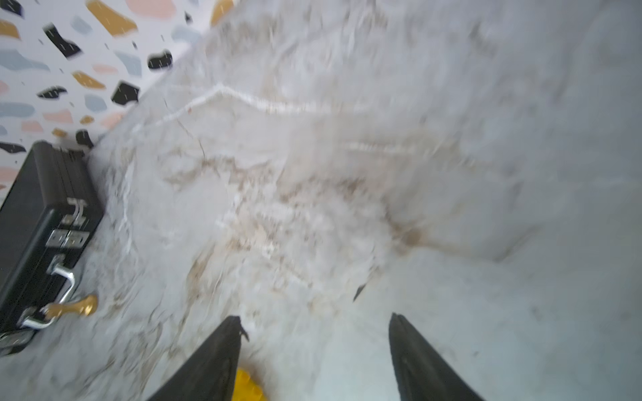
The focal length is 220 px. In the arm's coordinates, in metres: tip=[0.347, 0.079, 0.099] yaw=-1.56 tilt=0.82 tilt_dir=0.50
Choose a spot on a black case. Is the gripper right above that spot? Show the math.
Black case: at (52, 209)
Spot straight below the gripper: (369, 297)
Gap right in the picture: about -0.440 m
Gap up in the picture: about 0.089 m
Picture right, in the arm's axes = (cos(yaw), sin(yaw)) = (cos(-1.56), sin(-1.56)) = (0.011, -1.000)
Picture up, in the arm's axes = (-sin(yaw), cos(yaw)) = (1.000, 0.011)
Move = gap right * picture right + gap up * picture up = -0.440 * (0.011, -1.000) + 0.089 * (1.000, 0.011) = (0.084, 0.441) m
Goal = tip + move = (0.347, 0.079) + (0.084, 0.441) = (0.431, 0.520) m
Length of the move = sqrt(0.084^2 + 0.441^2) = 0.449 m
Lined up (within 0.02 m)? 0.449 >= 0.02, so no
